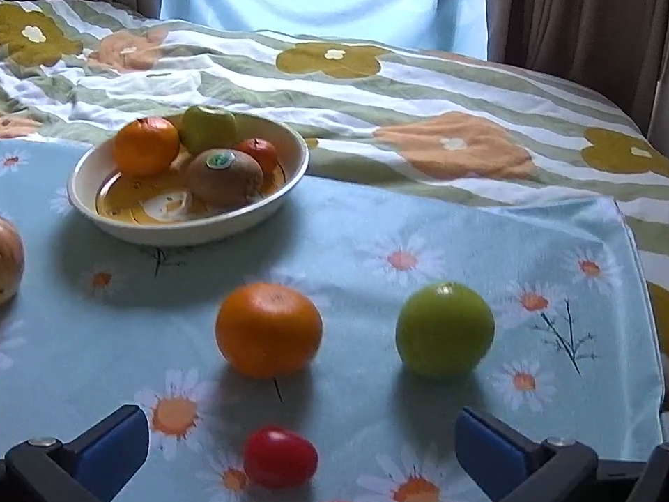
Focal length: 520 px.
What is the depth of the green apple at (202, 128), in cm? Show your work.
Actual span ≈ 5.4 cm
Edges: (178, 133), (237, 122)
Span in pixels = √((237 - 178)² + (133 - 122)²) = 60 px
Depth = focal length · actual span / span in pixels = 520 · 5.4 / 60 = 46.8 cm
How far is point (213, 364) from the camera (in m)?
0.300
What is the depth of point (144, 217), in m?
0.398
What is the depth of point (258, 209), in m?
0.359
